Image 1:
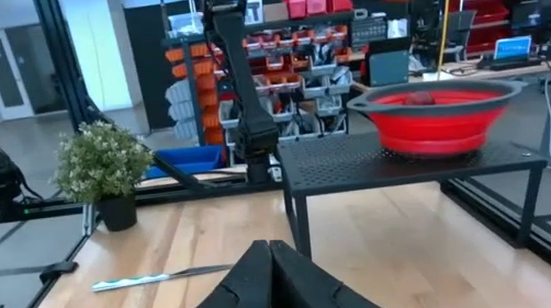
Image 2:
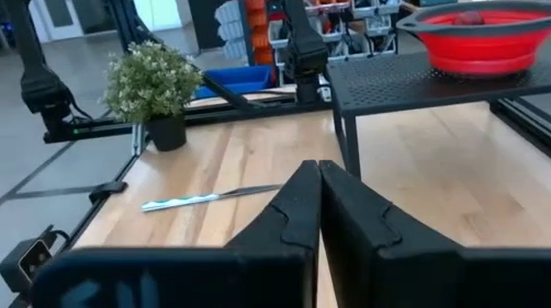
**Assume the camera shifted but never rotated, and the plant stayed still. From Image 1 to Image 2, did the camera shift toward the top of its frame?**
No.

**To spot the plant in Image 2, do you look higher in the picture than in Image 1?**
Yes.

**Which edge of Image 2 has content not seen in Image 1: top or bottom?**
Bottom.

